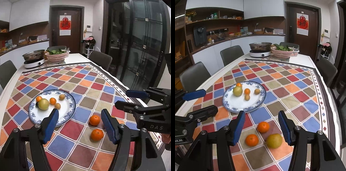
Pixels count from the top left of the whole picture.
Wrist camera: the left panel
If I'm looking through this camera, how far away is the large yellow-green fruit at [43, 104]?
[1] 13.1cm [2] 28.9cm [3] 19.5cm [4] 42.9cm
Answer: 2
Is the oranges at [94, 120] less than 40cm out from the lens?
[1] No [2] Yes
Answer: 2
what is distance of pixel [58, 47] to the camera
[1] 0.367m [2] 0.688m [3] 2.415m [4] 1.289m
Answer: 4
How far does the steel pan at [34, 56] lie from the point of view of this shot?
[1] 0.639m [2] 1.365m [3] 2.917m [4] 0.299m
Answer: 1
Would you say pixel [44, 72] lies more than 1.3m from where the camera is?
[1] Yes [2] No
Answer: 2
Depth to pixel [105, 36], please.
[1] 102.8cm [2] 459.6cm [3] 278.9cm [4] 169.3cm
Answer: 4
